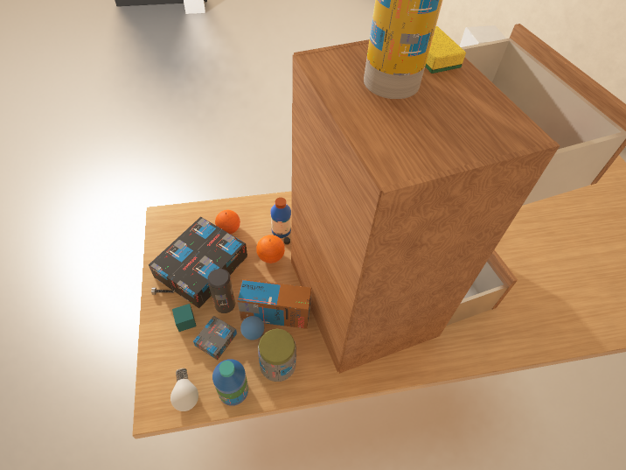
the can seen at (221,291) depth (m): 1.03
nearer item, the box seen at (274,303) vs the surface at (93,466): box seen at (274,303)
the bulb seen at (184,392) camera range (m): 0.94
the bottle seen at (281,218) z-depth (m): 1.20
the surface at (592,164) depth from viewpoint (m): 0.73
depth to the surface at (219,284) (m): 1.01
